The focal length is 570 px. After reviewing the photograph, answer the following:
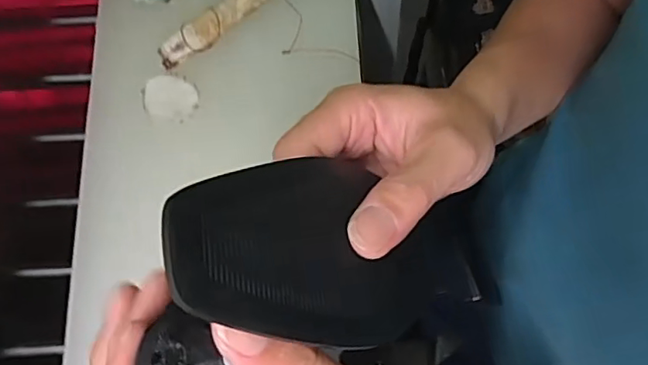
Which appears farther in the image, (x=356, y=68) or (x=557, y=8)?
(x=356, y=68)

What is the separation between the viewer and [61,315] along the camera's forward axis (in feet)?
1.711

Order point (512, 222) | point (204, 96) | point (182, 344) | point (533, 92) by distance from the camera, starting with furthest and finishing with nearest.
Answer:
point (204, 96)
point (512, 222)
point (533, 92)
point (182, 344)

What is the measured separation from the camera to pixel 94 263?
53.4 centimetres

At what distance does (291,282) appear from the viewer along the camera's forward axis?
0.200 meters

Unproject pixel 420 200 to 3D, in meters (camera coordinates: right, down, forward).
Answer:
(0.041, 0.007, 0.235)

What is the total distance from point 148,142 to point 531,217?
35.8 centimetres

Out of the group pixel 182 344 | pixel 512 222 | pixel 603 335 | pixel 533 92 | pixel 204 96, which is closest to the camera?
pixel 182 344

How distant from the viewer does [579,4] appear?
38.2 cm

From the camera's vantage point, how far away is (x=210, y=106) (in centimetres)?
49.9

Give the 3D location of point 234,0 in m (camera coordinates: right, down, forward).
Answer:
(-0.080, -0.165, 0.517)

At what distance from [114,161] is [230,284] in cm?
40.5

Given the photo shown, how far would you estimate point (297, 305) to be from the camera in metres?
0.194

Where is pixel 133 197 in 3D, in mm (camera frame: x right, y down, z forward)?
(-178, 13, 551)

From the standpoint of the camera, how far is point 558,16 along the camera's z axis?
14.76 inches

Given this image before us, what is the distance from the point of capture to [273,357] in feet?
0.633

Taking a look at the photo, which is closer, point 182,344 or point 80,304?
point 182,344

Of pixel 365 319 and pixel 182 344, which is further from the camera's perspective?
pixel 365 319

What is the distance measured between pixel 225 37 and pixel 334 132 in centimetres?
29.4

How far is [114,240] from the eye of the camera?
54.3 cm

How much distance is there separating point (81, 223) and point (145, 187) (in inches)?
2.49

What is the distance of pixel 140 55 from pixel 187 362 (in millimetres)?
415

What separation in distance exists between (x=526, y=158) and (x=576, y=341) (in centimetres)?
13.0
